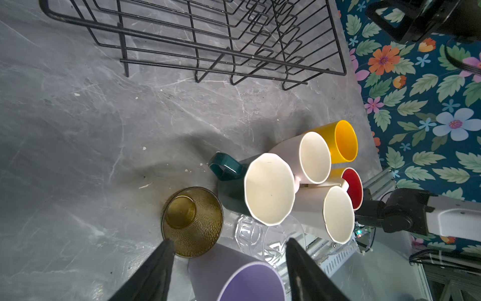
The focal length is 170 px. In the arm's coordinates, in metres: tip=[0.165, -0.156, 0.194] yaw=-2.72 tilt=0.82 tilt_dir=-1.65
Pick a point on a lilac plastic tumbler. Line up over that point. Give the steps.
Lilac plastic tumbler: pixel (250, 281)
Where the gripper would land: (171, 215)
Error right in the picture ~ 0.091 m
Error up in the picture ~ -0.075 m
Picture right, in the arm's axes = (cos(yaw), sin(yaw)) = (cos(-2.72), sin(-2.72)) = (-0.912, -0.409)
Picture up, in the arm's axes = (-sin(yaw), cos(yaw)) = (0.409, -0.912)
Move = error right * picture right + error up * picture up = 0.091 * (-0.912, -0.409) + (-0.075) * (0.409, -0.912) = (-0.114, 0.031) m
Goal = tip + move = (0.165, -0.156) + (-0.114, 0.031) = (0.051, -0.125) m
Length of the move = sqrt((-0.114)**2 + 0.031**2) = 0.118 m
Lined up to begin with (within 0.02 m)? 0.118 >= 0.02, so no
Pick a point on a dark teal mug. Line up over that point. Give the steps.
Dark teal mug: pixel (228, 167)
Where the gripper would land: (171, 215)
Error right in the picture ~ 0.045 m
Error up in the picture ~ 0.058 m
Picture right, in the arm's axes = (cos(yaw), sin(yaw)) = (cos(-2.72), sin(-2.72)) = (-0.912, -0.409)
Picture up, in the arm's axes = (-sin(yaw), cos(yaw)) = (0.409, -0.912)
Move = error right * picture right + error up * picture up = 0.045 * (-0.912, -0.409) + 0.058 * (0.409, -0.912) = (-0.017, -0.071) m
Goal = tip + move = (0.165, -0.156) + (-0.017, -0.071) = (0.148, -0.227) m
Length of the move = sqrt((-0.017)**2 + (-0.071)**2) = 0.073 m
Lined up to begin with (within 0.02 m)? 0.073 >= 0.02, so no
